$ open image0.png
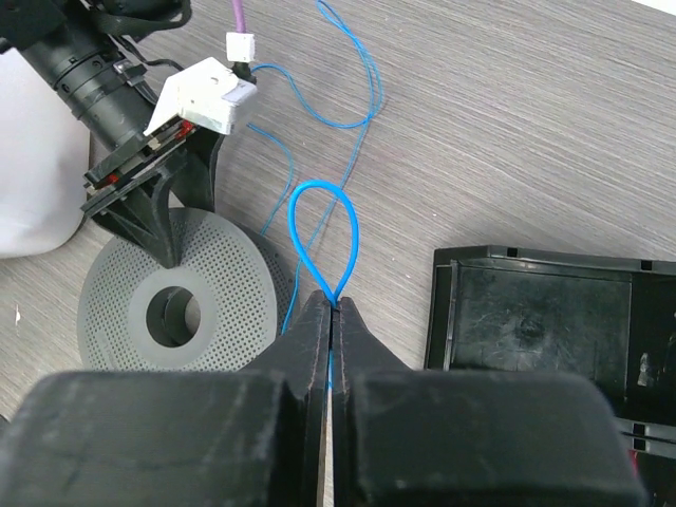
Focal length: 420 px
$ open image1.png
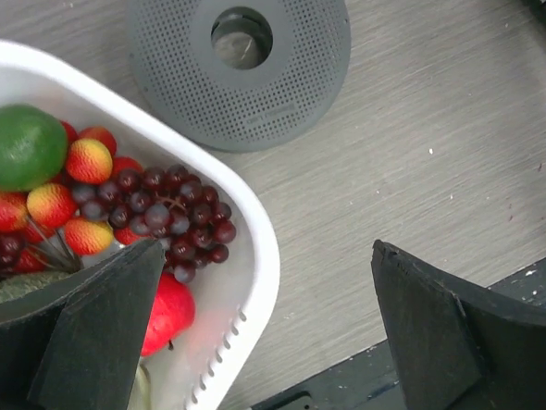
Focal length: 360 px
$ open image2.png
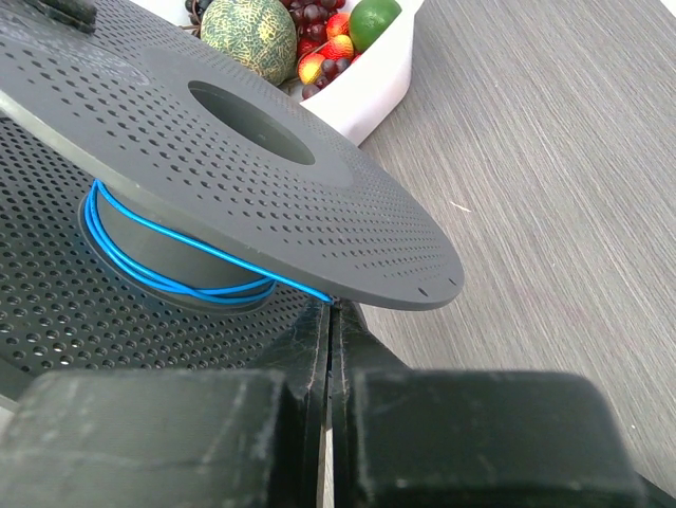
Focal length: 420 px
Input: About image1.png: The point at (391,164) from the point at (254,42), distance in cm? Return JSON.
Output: {"value_cm": 20.5}
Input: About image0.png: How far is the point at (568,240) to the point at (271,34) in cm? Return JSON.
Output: {"value_cm": 37.6}
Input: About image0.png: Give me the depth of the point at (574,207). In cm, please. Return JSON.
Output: {"value_cm": 37.3}
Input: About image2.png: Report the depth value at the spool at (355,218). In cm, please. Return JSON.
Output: {"value_cm": 14.4}
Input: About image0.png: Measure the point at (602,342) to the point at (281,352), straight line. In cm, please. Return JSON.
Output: {"value_cm": 35.9}
